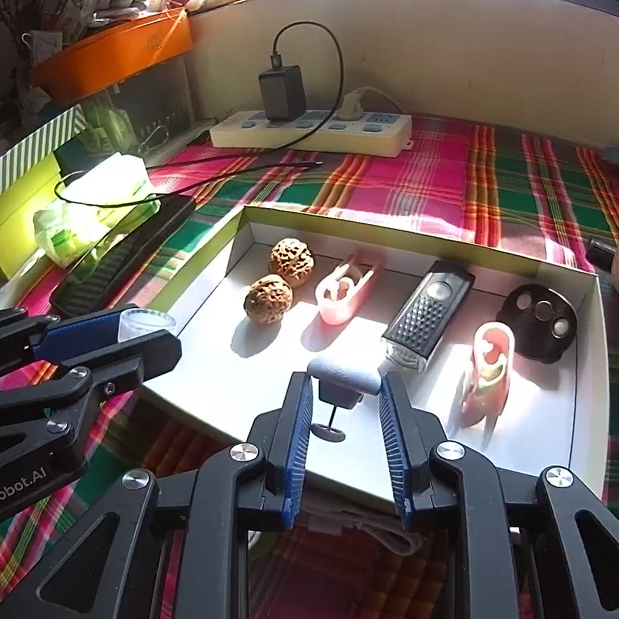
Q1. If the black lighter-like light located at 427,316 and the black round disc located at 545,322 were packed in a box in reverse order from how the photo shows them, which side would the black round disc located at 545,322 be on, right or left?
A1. left

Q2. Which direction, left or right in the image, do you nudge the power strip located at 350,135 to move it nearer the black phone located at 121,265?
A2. left

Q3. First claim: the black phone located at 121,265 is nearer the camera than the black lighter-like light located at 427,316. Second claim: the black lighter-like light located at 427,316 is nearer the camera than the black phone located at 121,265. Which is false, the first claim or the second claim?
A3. the first claim

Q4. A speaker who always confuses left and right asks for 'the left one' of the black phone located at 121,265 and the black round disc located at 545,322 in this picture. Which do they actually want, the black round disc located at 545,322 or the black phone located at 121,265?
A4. the black round disc

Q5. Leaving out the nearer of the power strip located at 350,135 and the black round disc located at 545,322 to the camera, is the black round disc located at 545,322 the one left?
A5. no

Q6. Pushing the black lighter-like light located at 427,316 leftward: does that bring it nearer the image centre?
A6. yes

